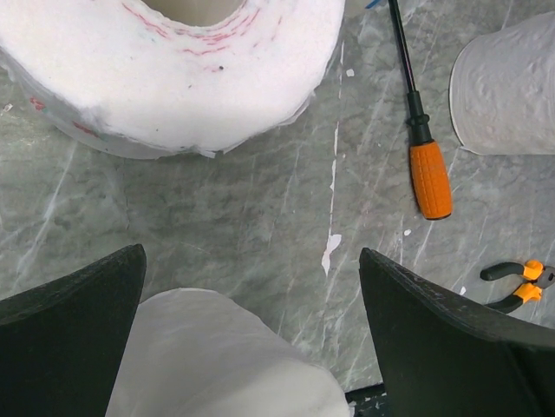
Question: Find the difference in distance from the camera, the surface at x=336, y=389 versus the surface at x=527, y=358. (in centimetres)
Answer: 11 cm

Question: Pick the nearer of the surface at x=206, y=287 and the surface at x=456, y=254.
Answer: The surface at x=206, y=287

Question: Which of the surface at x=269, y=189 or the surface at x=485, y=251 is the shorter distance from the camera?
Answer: The surface at x=269, y=189

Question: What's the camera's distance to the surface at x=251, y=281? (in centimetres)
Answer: 26 cm

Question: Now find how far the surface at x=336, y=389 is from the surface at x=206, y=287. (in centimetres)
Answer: 11 cm

